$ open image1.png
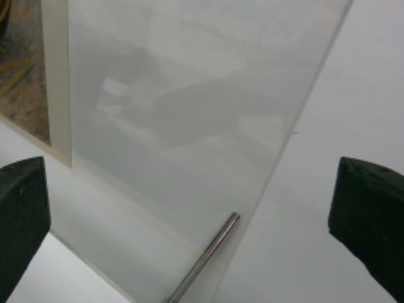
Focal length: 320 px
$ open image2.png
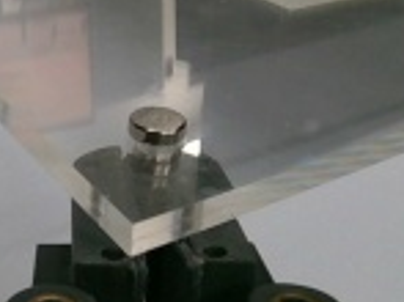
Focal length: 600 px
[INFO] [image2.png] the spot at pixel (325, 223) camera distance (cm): 18.2
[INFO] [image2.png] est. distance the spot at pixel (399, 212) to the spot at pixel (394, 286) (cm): 3.0
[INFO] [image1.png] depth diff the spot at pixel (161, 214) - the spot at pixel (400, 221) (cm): 9.9
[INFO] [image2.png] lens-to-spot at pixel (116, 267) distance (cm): 7.8
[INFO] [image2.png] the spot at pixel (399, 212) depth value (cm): 19.6
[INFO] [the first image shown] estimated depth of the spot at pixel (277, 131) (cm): 23.1
